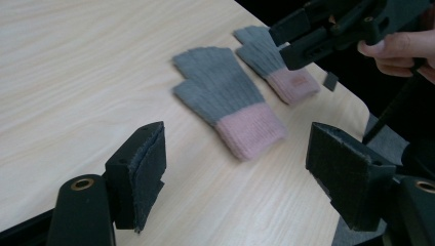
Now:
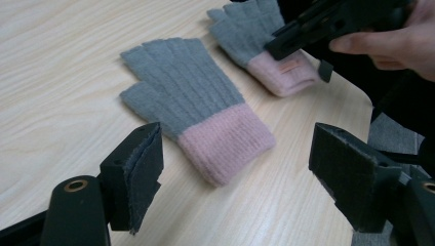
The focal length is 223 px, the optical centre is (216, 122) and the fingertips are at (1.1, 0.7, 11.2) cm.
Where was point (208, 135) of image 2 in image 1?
[238, 123]
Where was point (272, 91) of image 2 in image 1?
[283, 99]
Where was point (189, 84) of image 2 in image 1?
[223, 84]
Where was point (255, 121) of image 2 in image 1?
[273, 116]
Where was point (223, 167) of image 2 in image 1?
[249, 147]
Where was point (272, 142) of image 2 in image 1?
[285, 134]
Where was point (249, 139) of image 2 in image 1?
[268, 129]
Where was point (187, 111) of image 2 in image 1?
[222, 104]
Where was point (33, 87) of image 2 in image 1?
[112, 78]
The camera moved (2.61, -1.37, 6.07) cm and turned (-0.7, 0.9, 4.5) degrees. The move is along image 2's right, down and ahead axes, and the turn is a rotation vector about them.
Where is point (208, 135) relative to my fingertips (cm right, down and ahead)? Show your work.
Same point in image 1: (238, 123)
Lens distortion: small
Corrected for the turn = (238, 123) rotated by (0.7, -0.9, -4.5) degrees = (234, 119)
Shift in x = 234 - 208 = 26 px
Pixels from centre = 234 - 216 = 18 px
Depth = (focal length × move right - pixels from centre × move ahead) / shift = (223 × 2.61 - 18 × 6.07) / 26 = (582.03 - 109.26) / 26 = 472.77 / 26 = 18.2 cm
Right of the camera = (x - centre x) × depth / focal length = (208 - 216) × 18.2 / 223 = -0.7 cm
Down from the camera = (y - centre y) × depth / focal length = (135 - 122) × 18.2 / 223 = 1.1 cm
Offset = (right, down, depth) - fingertips = (-0.7, 1.1, 18.2) - (1.1, 0.7, 11.2) = (-1.8, 0.4, 7.0) cm
Would closing now pinch that exact spot? no
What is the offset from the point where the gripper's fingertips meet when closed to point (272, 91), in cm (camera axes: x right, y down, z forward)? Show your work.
Same point in image 1: (283, 99)
Lens distortion: small
Corrected for the turn = (283, 99) rotated by (0.7, -0.9, -4.5) degrees = (277, 91)
Shift in x = 277 - 272 = 5 px, too small to triangulate
Estimated depth ≈ 25.0 cm
Right of the camera = (x - centre x) × depth / focal length = (272 - 216) × 25.0 / 223 = 6.3 cm
Down from the camera = (y - centre y) × depth / focal length = (91 - 122) × 25.0 / 223 = -3.5 cm
Offset = (right, down, depth) - fingertips = (6.3, -3.5, 25.0) - (1.1, 0.7, 11.2) = (5.2, -4.2, 13.8) cm
Would closing now pinch that exact spot? no
